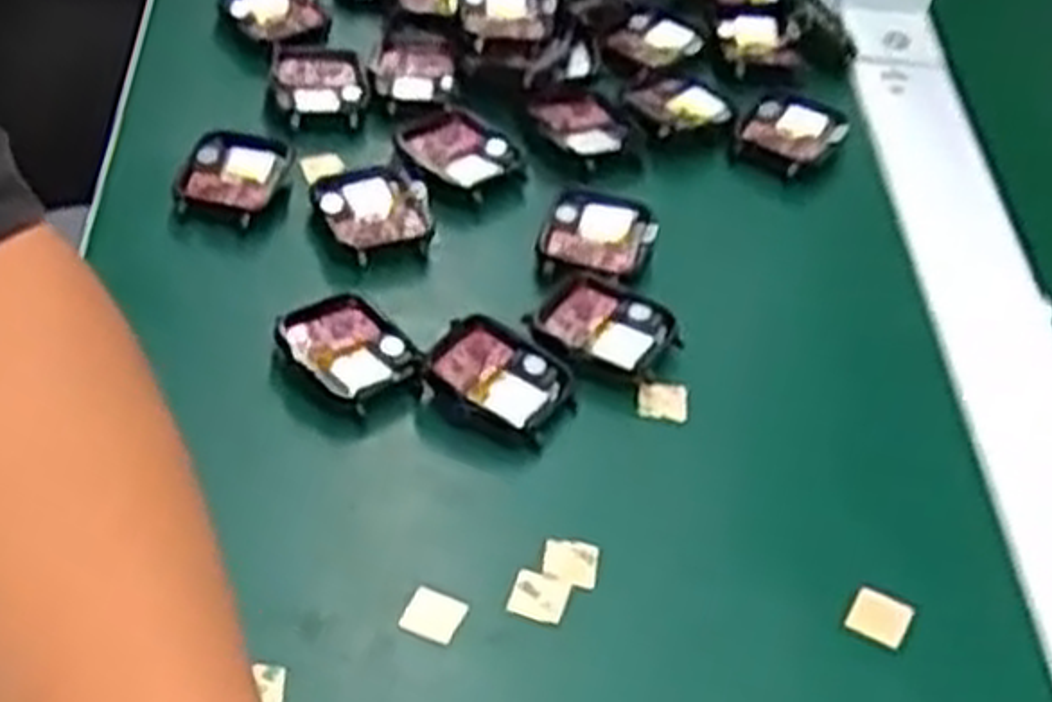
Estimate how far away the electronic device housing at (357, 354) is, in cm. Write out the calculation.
Opposite edges: (303, 307), (392, 395)
True span ≈ 4.1 cm
Span in the image = √((392 - 303)² + (395 - 307)²) = 125 px
Focal length ≈ 1390 px
Distance from the camera = focal length × true span / span in the image = 1390 × 4.1 / 125 = 45.6 cm
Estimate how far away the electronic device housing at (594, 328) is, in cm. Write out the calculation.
Opposite edges: (542, 302), (668, 357)
True span ≈ 4.5 cm
Span in the image = √((668 - 542)² + (357 - 302)²) = 137 px
Distance from the camera = focal length × true span / span in the image = 1390 × 4.5 / 137 = 45.7 cm
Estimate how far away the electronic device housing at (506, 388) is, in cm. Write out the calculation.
Opposite edges: (434, 343), (558, 418)
True span ≈ 4.6 cm
Span in the image = √((558 - 434)² + (418 - 343)²) = 145 px
Distance from the camera = focal length × true span / span in the image = 1390 × 4.6 / 145 = 44.1 cm
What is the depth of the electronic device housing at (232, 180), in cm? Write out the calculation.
Opposite edges: (176, 180), (290, 180)
True span ≈ 4.1 cm
Span in the image = 290 - 176 = 114 px
Distance from the camera = focal length × true span / span in the image = 1390 × 4.1 / 114 = 50.0 cm
